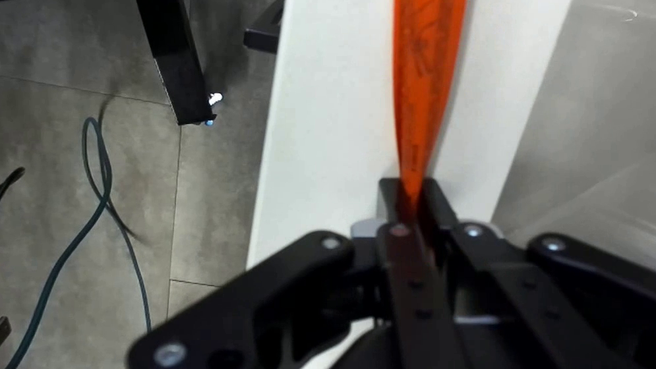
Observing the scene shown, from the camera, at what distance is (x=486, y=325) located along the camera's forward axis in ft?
0.329

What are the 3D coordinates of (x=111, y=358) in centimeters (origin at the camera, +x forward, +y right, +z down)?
(134.7, -60.1, 48.2)

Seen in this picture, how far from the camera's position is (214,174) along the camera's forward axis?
111.4 centimetres

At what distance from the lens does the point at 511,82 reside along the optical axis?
155 millimetres

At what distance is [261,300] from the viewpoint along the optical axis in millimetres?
101

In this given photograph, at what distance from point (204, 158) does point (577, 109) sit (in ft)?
2.881

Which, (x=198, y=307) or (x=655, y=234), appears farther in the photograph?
(x=655, y=234)

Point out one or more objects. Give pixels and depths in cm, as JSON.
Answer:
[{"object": "counter", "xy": [343, 113], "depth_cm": 15.8}]

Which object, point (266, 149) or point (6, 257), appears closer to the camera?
point (266, 149)

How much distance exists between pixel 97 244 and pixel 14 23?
1.742ft

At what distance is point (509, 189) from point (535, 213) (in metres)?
0.031

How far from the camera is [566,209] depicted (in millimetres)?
380

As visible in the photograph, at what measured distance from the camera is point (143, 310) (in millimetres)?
1278

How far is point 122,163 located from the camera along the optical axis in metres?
1.092

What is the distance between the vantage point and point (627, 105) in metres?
0.344

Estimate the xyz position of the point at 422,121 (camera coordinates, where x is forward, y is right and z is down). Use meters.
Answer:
(0.153, 0.030, -0.020)

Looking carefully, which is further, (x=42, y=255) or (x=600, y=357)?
(x=42, y=255)

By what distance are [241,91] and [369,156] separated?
0.907 m
